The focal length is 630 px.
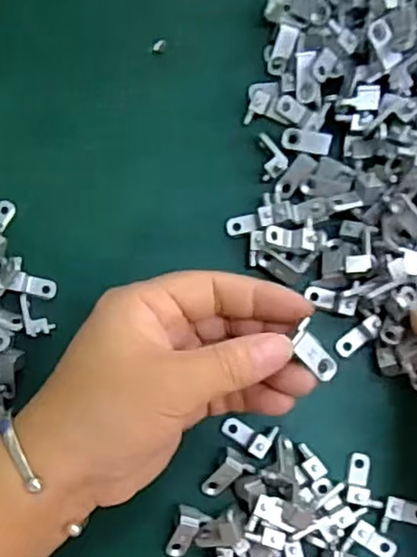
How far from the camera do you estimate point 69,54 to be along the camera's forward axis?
344 millimetres

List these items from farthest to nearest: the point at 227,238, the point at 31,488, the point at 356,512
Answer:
the point at 227,238
the point at 356,512
the point at 31,488

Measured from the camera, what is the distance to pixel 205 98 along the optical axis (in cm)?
33.9

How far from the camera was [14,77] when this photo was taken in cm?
33.8

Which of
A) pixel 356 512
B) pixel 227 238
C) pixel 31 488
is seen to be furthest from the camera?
pixel 227 238

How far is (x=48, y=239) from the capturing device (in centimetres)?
31.9

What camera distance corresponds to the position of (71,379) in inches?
9.19

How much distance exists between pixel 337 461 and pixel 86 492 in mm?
127

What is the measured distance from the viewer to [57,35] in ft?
1.130

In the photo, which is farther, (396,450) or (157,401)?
(396,450)

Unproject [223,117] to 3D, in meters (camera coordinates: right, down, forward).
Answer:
(0.006, -0.081, 0.337)

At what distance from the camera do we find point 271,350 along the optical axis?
0.249 m

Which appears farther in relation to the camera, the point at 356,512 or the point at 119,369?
the point at 356,512

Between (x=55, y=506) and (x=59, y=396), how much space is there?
4.3 cm

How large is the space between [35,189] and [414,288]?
0.629ft

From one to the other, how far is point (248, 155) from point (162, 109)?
0.052 metres

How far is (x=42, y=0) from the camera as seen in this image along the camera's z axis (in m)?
0.346

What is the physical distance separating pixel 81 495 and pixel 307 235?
0.157m

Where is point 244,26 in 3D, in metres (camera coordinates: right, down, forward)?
(0.016, -0.126, 0.343)

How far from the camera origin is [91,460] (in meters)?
0.221

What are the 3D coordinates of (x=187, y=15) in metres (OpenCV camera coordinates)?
(-0.013, -0.134, 0.345)

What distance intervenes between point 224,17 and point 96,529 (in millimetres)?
268
